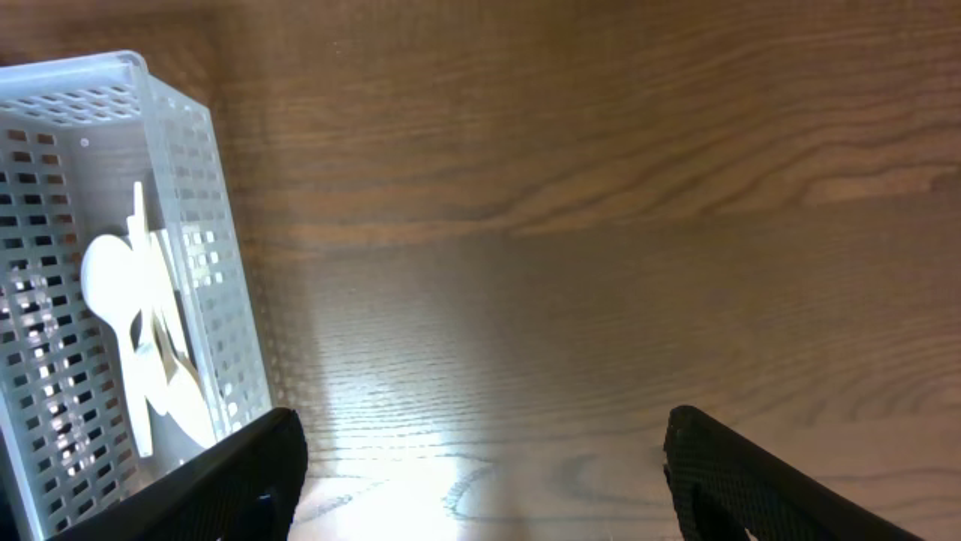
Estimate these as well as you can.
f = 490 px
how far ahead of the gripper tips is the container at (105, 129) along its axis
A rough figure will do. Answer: Around 11 in forward.
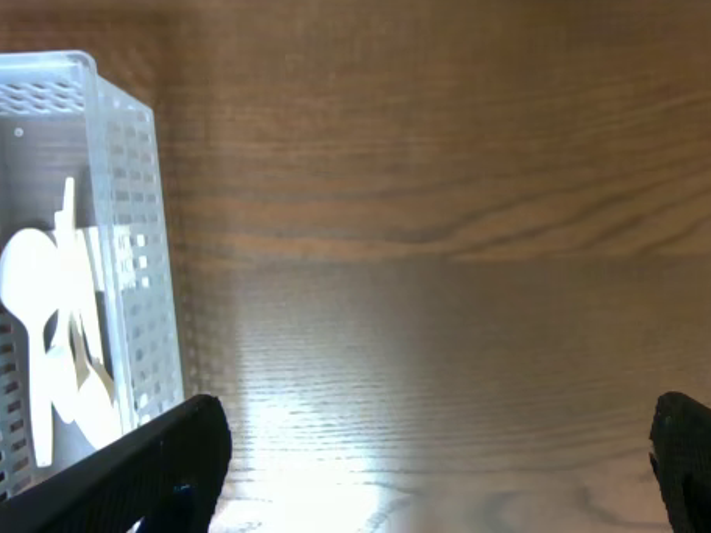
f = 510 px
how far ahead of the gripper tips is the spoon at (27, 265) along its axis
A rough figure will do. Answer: Around 9 in forward.
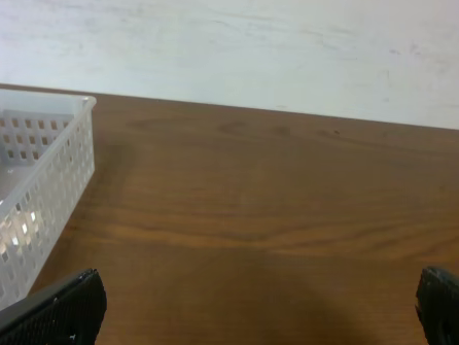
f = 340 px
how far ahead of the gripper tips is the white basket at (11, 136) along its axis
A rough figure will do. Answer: Around 11 in forward.
